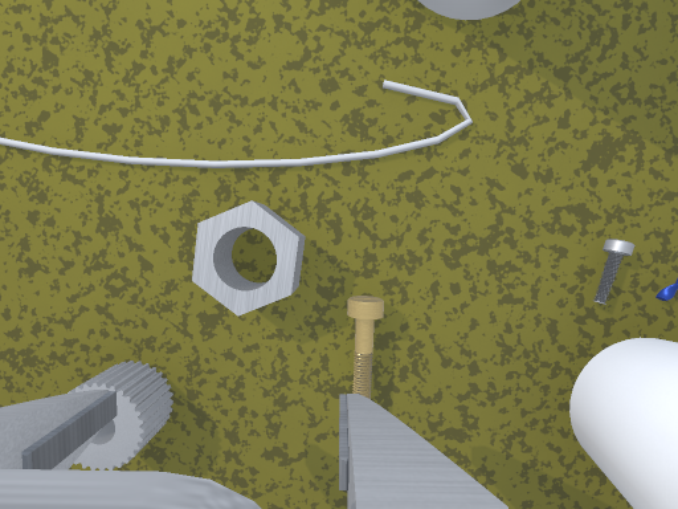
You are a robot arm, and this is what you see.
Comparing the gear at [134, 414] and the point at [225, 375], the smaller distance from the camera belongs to the gear at [134, 414].
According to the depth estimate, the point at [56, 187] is 145 mm from the camera.
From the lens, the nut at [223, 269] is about 132 mm away.
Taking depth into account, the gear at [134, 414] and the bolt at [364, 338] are 94 mm apart.
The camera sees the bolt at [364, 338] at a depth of 135 mm.
